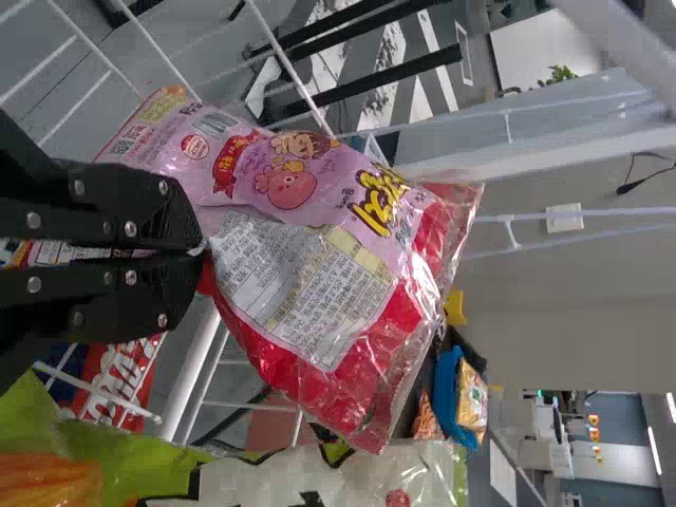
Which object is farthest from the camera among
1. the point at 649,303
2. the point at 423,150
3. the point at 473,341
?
the point at 423,150

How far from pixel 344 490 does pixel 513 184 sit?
5.571ft

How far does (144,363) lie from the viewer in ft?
0.868

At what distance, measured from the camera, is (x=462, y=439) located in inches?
48.77

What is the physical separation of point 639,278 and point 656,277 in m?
0.041

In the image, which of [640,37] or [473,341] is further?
[473,341]

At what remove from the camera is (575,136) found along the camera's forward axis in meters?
0.244

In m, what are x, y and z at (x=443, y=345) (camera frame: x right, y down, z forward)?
(0.319, 0.302, 1.321)

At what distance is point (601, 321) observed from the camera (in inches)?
53.53

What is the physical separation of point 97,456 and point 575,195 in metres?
1.652

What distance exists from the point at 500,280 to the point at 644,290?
0.419 meters

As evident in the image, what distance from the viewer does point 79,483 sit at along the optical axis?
160mm

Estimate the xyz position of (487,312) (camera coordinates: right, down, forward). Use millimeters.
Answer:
(510, 216, 1466)

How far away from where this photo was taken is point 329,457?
0.188 meters

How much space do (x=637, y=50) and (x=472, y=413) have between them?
119.9 cm

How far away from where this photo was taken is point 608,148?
23.8cm

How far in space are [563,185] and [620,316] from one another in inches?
20.07

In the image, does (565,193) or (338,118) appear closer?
(565,193)

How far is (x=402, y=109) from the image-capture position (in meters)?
3.792

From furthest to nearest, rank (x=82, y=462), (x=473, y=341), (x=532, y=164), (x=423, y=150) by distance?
(x=423, y=150), (x=473, y=341), (x=532, y=164), (x=82, y=462)

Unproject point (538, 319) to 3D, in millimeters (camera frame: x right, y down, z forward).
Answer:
(672, 236, 1426)

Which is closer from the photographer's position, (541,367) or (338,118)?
(541,367)

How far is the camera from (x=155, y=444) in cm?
19.2
